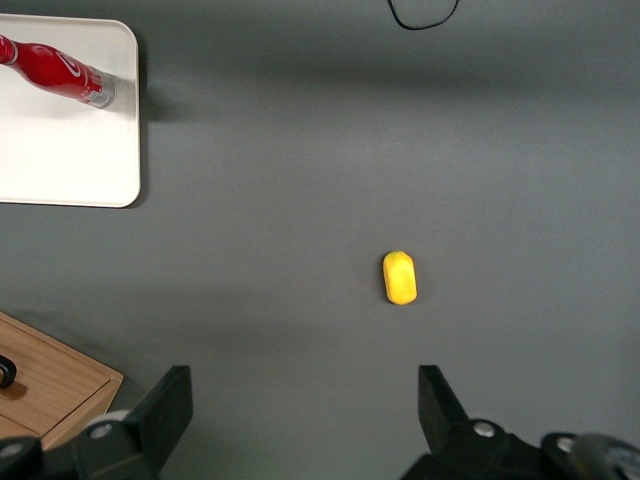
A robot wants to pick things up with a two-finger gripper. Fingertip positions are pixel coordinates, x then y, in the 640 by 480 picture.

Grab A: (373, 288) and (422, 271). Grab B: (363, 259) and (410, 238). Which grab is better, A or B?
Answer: A

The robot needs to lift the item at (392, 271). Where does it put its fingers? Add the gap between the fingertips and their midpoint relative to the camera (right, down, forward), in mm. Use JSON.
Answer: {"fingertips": [[377, 278], [417, 273]], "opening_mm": 62, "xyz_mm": [111, 54, 590]}

